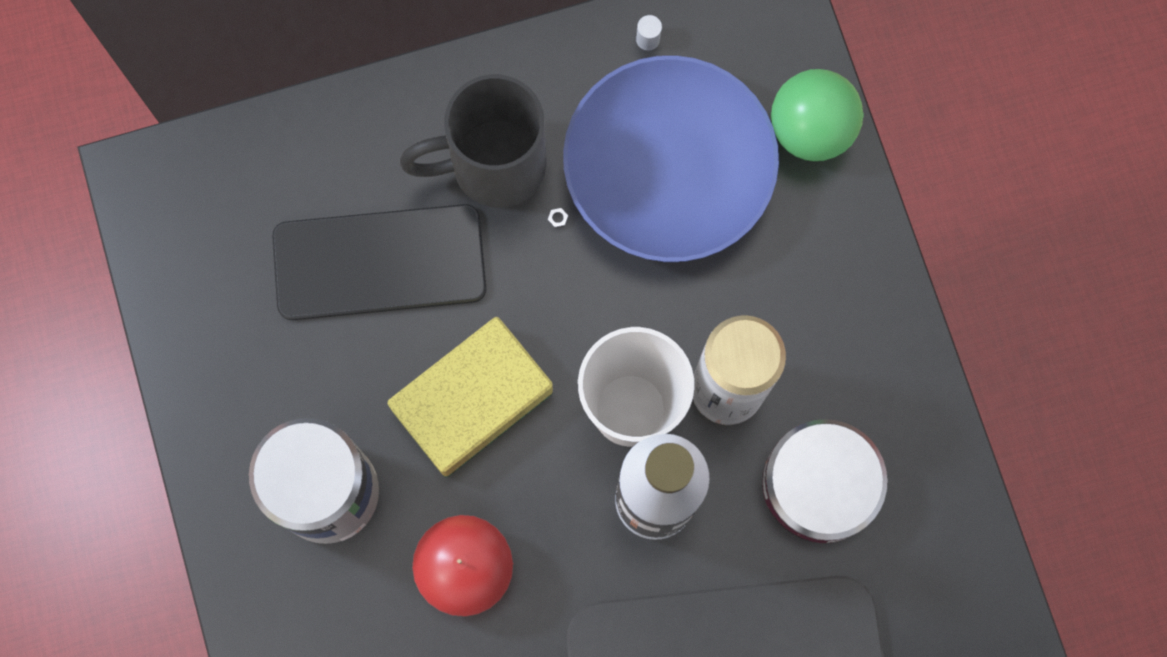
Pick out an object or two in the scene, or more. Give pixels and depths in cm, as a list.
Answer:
- phone [378,262]: 123.6 cm
- nut [560,213]: 124.9 cm

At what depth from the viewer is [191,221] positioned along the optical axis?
1250 mm

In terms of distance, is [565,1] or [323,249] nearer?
[323,249]

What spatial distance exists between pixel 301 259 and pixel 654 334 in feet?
0.927

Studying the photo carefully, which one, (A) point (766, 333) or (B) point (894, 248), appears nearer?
(A) point (766, 333)

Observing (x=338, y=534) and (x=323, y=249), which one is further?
(x=323, y=249)

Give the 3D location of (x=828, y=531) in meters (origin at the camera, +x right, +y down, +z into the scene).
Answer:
(0.170, 0.141, 1.171)

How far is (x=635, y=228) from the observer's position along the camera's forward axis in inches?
48.86

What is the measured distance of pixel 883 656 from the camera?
1179 millimetres

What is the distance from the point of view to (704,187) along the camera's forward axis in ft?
4.115

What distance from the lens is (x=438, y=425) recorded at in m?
1.184

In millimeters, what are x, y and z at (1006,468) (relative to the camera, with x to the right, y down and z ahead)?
(466, 154, 1853)

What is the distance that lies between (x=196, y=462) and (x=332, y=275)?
16.6 cm

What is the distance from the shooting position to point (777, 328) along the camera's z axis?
1.236 meters

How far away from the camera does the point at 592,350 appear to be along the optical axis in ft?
3.689

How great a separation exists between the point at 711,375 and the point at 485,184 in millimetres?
228

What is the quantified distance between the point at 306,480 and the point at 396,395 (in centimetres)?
11.4

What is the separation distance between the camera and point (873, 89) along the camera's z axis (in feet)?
6.376
